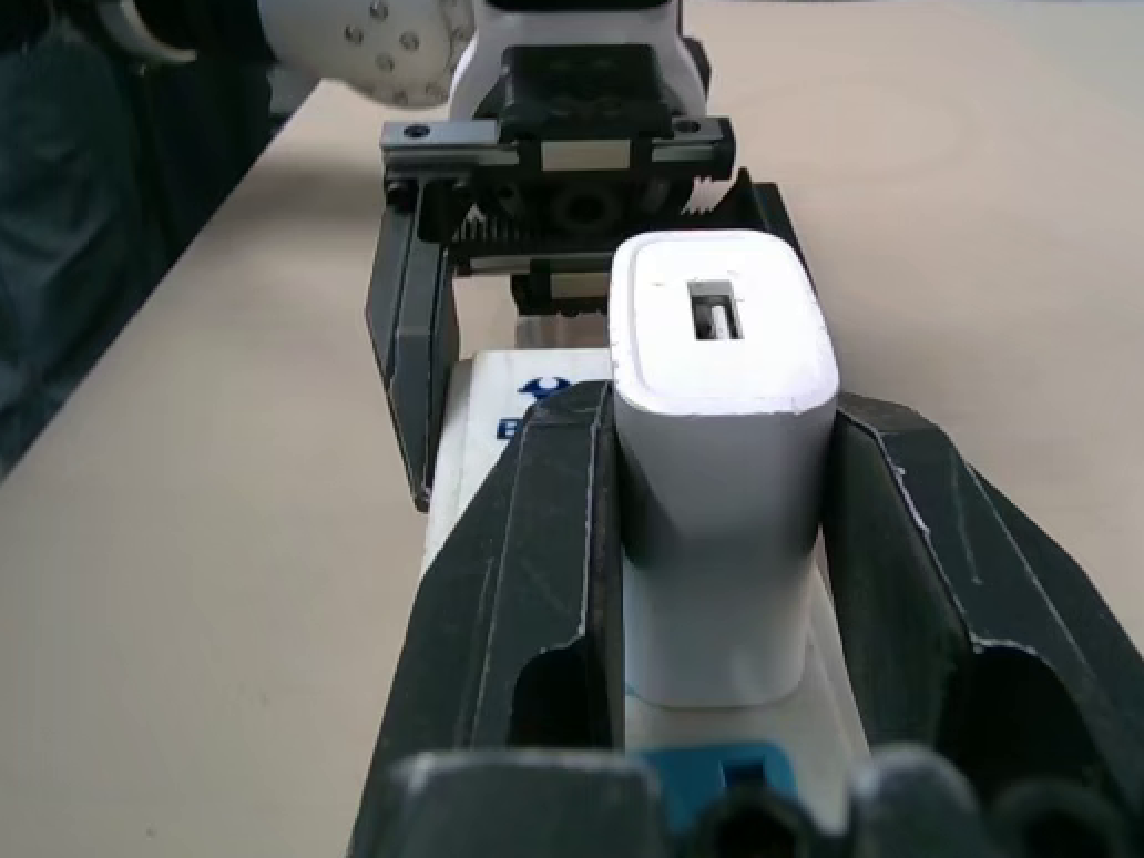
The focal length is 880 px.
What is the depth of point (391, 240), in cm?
17.0
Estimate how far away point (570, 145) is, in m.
0.172
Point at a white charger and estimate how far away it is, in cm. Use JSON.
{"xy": [723, 353], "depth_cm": 8.9}
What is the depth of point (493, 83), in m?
0.196
